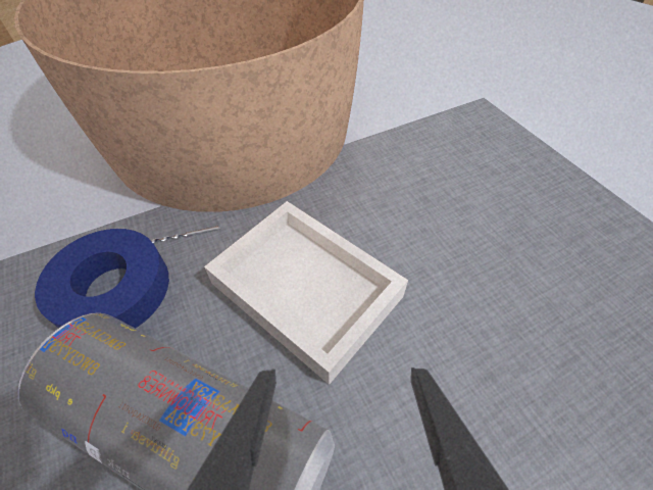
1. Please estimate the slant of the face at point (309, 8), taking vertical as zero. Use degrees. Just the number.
4
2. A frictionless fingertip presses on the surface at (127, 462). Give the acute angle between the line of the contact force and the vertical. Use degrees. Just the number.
52
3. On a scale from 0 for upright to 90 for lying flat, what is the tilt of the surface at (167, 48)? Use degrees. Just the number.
6
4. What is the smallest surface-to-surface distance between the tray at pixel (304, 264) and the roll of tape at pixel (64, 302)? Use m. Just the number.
0.03
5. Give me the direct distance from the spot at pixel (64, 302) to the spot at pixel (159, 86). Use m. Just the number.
0.13
